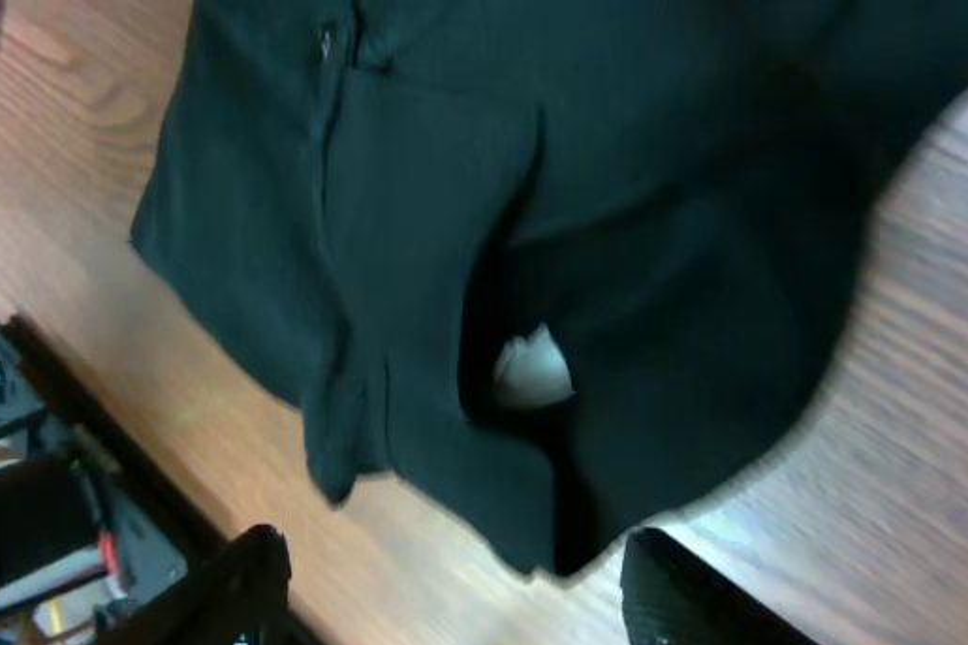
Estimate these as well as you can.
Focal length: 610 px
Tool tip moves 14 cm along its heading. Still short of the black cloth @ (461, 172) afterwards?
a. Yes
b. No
b.
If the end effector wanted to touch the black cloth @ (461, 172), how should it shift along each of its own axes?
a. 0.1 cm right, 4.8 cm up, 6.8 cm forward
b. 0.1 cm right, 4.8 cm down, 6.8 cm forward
a.
